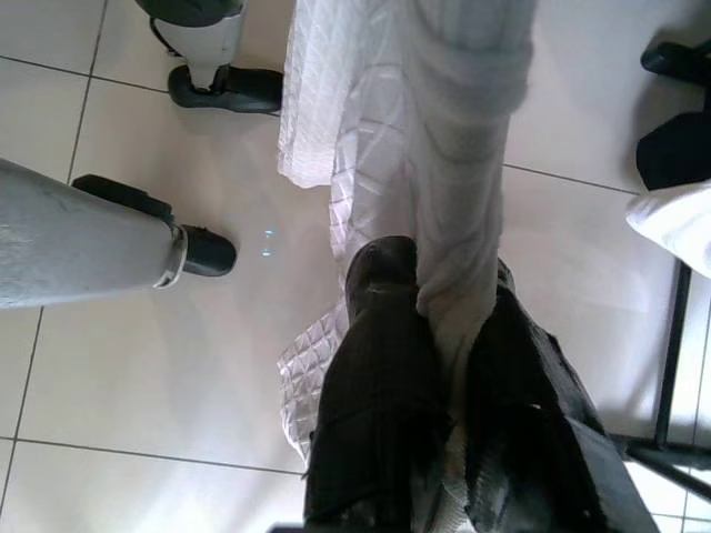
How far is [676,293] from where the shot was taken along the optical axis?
88.3 cm

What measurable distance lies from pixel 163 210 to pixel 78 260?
146 mm

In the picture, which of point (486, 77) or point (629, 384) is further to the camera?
point (629, 384)

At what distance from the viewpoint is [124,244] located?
33.3cm

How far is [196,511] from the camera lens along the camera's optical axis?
0.710 metres

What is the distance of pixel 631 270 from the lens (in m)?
0.855

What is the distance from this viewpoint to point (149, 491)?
2.312 feet

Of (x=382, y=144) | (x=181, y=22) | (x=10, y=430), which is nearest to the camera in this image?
(x=382, y=144)

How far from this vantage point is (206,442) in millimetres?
716

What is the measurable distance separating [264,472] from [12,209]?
25.08 inches

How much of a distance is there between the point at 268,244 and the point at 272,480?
39.2cm

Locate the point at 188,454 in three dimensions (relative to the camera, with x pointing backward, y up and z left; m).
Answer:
(-0.711, -0.316, 0.270)

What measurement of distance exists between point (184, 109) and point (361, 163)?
2.246 feet

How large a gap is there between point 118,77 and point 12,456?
617mm

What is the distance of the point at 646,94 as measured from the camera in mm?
899

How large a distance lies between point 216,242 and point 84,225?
1.345 ft

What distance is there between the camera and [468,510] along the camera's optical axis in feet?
0.225

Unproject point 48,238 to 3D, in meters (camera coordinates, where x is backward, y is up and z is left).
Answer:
(-0.249, 0.012, 0.174)

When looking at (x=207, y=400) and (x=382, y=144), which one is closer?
(x=382, y=144)

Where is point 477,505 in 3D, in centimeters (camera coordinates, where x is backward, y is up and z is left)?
(-6.7, -3.7, -1.8)

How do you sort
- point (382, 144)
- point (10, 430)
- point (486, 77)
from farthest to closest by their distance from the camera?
point (10, 430) → point (382, 144) → point (486, 77)

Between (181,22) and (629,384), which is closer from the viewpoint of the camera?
(181,22)

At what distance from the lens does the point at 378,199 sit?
115 millimetres
